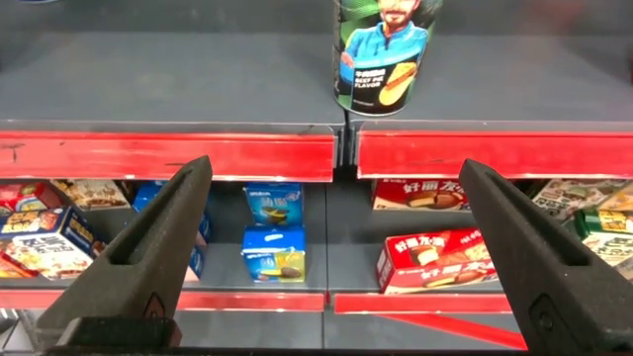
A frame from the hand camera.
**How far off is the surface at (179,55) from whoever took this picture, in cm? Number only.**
31.7

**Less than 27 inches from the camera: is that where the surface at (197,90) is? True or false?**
true

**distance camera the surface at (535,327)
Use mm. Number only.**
82

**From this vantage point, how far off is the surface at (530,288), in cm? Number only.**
8.4

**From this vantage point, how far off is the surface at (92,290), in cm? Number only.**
6.9

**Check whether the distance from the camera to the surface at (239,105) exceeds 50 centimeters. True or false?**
false

